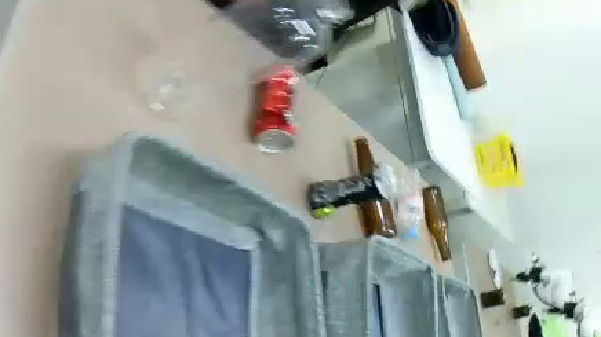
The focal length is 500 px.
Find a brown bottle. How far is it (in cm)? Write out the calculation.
Pixel: (433, 201)
Edges: (430, 186), (443, 260)
Size in the image = √((443 - 430)² + (260 - 186)²) = 75 px
Physical size ≈ 19.2 cm
Distance from the camera = focal length · physical size / size in the image = 500 · 19.2 / 75 = 128.0 cm
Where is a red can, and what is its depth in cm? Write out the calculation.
Pixel: (274, 118)
Edges: (257, 110), (293, 111)
Size in the image = √((293 - 257)² + (111 - 110)²) = 36 px
Physical size ≈ 4.9 cm
Distance from the camera = focal length · physical size / size in the image = 500 · 4.9 / 36 = 68.1 cm
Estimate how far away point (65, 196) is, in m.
0.36
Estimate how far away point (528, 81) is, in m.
3.01
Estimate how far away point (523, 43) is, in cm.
270.8
